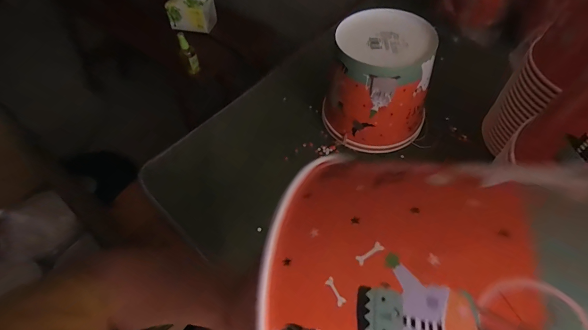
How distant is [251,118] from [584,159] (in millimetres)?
436

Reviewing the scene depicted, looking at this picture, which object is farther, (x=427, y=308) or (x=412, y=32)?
(x=412, y=32)

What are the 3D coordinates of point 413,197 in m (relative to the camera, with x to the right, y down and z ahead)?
(0.054, 0.015, 0.140)

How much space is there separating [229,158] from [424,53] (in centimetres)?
33.4

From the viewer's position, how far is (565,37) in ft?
1.07

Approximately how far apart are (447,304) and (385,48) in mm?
357

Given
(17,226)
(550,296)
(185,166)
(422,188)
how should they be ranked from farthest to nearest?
1. (17,226)
2. (185,166)
3. (422,188)
4. (550,296)

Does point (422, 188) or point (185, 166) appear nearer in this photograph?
point (422, 188)

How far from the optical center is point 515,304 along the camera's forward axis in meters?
0.10

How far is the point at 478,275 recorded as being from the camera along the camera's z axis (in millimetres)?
112

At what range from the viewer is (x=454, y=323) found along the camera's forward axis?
11.0cm

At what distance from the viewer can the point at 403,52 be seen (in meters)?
0.39

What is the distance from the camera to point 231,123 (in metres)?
0.53

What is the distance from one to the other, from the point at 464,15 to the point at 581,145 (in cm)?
46.3

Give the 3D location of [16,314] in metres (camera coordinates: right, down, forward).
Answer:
(-0.185, 0.100, 0.218)

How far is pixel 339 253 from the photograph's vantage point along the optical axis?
13.9 centimetres

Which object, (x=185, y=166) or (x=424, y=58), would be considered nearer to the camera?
(x=424, y=58)

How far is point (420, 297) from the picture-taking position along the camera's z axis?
118 mm

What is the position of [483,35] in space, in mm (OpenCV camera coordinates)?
(374, -258, 592)

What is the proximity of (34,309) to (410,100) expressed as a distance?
1.391 ft

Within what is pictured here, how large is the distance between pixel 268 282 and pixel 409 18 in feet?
1.31

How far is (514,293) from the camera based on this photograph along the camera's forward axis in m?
0.10

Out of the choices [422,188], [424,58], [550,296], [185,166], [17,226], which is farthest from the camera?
[17,226]
